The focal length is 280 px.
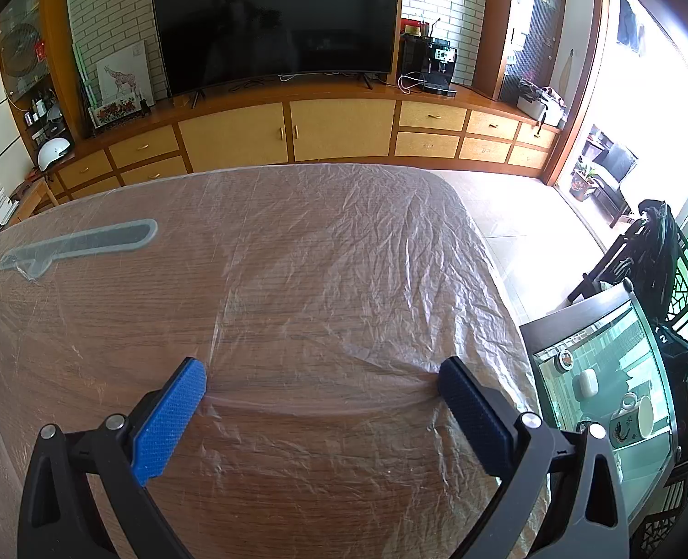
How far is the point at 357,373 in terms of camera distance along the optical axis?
112mm

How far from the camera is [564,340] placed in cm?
40.3

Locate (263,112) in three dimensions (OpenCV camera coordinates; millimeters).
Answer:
(-384, -833, 1189)

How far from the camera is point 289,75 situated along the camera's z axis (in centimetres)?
130.4

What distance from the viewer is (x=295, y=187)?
0.604ft

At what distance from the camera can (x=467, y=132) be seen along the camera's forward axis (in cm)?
147.6

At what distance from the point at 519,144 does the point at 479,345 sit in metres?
2.126

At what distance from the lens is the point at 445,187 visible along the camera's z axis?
0.197 m

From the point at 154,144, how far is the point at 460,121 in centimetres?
174.0

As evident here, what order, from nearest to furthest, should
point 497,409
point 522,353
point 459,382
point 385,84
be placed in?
point 497,409, point 459,382, point 522,353, point 385,84

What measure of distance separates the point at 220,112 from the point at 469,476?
152.2 centimetres

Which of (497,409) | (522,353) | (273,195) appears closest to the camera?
(497,409)

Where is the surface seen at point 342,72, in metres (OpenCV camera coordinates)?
(0.011, -1.136, 1.244)

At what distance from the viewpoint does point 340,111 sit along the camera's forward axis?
127.4cm

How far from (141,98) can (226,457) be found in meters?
1.915

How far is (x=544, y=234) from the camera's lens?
1381mm

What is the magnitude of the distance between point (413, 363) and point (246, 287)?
0.087 meters

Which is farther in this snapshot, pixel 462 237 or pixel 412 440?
pixel 462 237

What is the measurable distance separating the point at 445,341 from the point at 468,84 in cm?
238.3

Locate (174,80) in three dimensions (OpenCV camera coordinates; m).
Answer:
(-0.875, -1.076, 1.016)

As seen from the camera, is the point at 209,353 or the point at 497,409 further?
the point at 209,353

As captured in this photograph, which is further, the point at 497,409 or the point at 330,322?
the point at 330,322

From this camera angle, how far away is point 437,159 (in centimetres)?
161.3
